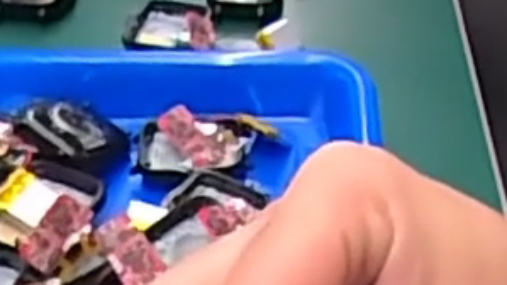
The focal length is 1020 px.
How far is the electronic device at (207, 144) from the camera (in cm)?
43.5
